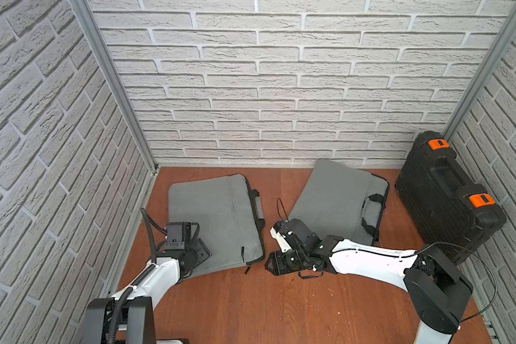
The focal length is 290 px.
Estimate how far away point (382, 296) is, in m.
0.889
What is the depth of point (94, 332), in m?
0.429
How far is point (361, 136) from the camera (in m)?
1.160
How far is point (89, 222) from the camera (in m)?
0.859
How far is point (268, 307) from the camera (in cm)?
86.3
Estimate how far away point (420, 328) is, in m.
0.572
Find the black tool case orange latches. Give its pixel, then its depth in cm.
(448, 210), 85.5 cm
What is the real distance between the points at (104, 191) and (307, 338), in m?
0.768
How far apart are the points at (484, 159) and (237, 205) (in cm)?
84.1
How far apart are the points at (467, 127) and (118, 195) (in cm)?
126.0
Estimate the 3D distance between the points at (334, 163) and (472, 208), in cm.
57.7
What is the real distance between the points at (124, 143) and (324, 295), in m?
0.871
